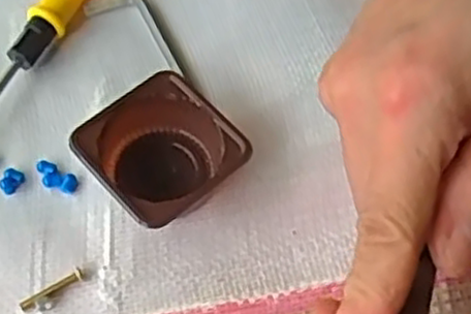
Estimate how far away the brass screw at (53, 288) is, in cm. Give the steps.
Opposite edges: (21, 311), (86, 271)
Physical span ≈ 2.9 cm
Span in the image = √((86 - 21)² + (311 - 271)²) = 76 px
Focal length ≈ 760 px
Distance from the camera = focal length × physical span / span in the image = 760 × 2.9 / 76 = 29.0 cm
